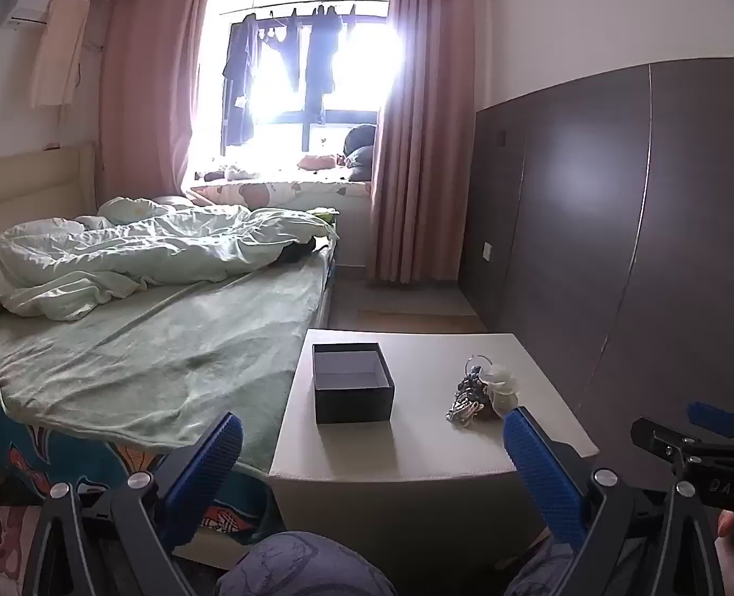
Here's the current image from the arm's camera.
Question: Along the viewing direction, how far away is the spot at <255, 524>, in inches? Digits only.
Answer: 14.0

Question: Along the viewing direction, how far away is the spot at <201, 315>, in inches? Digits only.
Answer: 27.4

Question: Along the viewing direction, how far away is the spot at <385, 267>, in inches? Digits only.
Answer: 81.6

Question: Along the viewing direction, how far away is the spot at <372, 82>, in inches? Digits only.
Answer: 97.5

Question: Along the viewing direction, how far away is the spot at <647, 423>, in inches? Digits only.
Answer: 5.0

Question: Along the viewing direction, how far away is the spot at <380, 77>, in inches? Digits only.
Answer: 64.8

